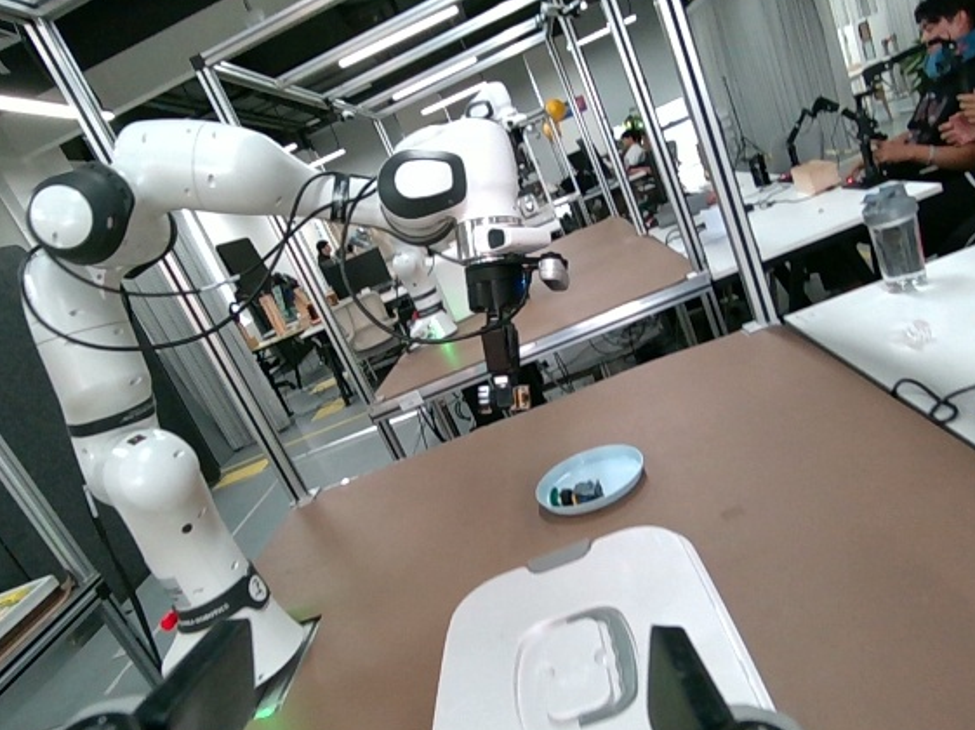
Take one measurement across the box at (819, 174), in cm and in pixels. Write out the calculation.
True span ≈ 18.4 cm
Opposite edges: (793, 183), (838, 169)
Span in pixels = √((838 - 793)² + (183 - 169)²) = 47 px
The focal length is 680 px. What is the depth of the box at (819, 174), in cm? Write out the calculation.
Depth = focal length × true span / span in pixels = 680 × 18.4 / 47 = 266.2 cm
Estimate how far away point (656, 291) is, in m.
2.108
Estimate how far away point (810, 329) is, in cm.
133.5
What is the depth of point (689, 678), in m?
0.123
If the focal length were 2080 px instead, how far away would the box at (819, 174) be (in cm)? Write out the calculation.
Depth = focal length × true span / span in pixels = 2080 × 18.4 / 47 = 814.3 cm
